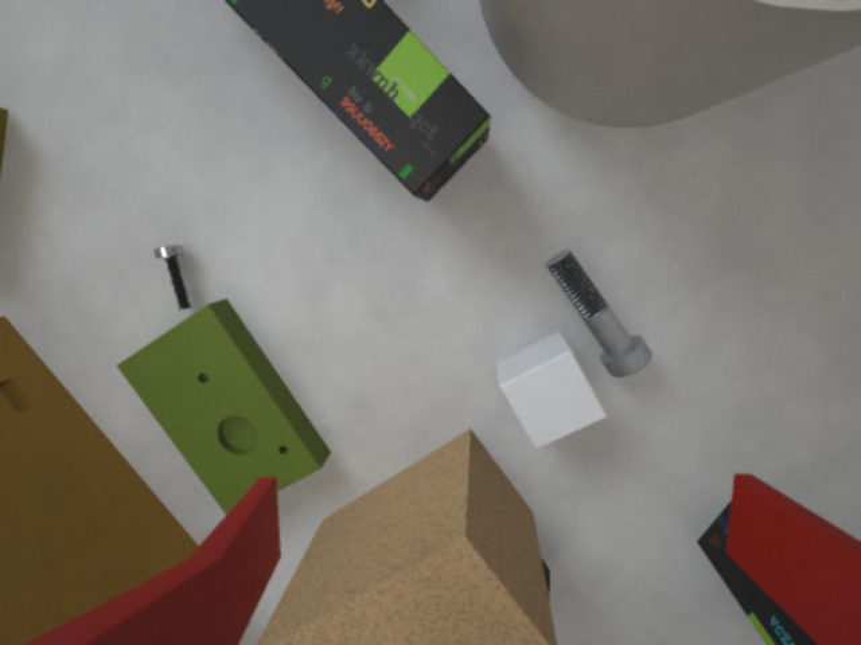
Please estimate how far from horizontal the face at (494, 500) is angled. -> 90 deg.
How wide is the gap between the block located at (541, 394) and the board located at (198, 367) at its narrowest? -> 3.6 inches.
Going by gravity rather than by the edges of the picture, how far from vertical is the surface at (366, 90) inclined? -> 90 deg.
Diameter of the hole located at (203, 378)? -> 0.2 inches.
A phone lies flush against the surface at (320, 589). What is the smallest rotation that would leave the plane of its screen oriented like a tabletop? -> 90 deg.
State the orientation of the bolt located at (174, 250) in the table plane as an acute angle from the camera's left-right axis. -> 80 deg.
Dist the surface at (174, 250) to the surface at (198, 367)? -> 2.0 inches.
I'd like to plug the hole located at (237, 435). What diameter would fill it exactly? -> 0.8 inches.
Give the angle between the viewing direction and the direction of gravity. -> 14 deg.
